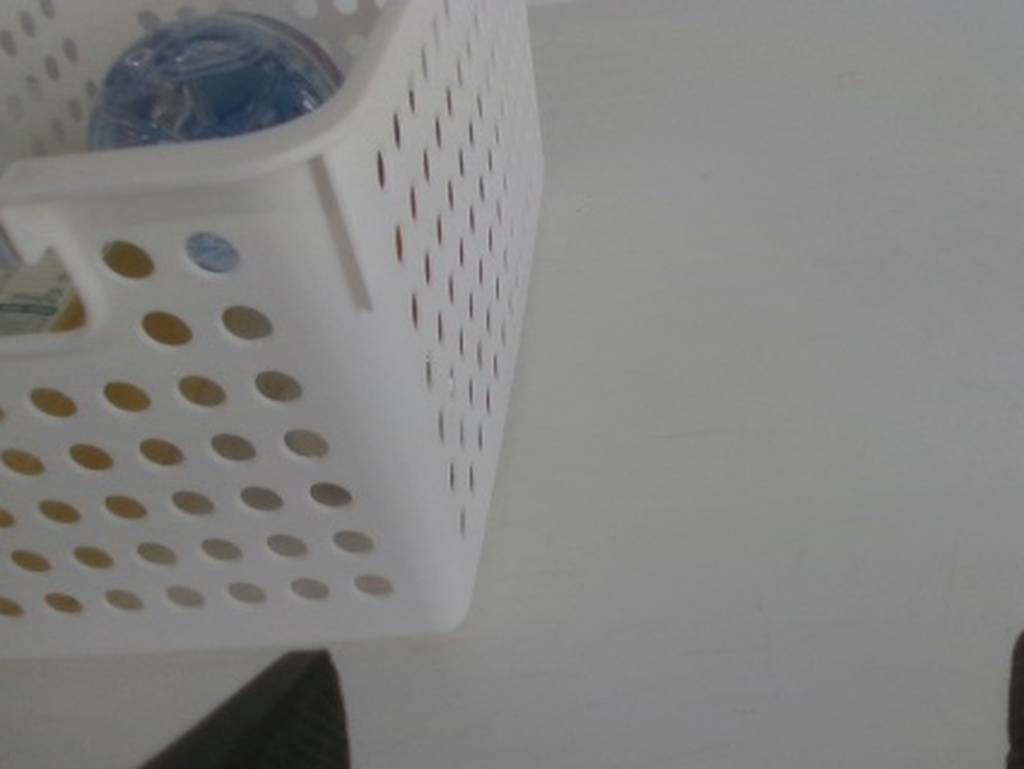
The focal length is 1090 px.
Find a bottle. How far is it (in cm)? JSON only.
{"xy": [222, 73], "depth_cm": 31.3}
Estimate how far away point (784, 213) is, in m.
0.404
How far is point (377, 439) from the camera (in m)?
0.219
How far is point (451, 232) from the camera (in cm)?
25.4
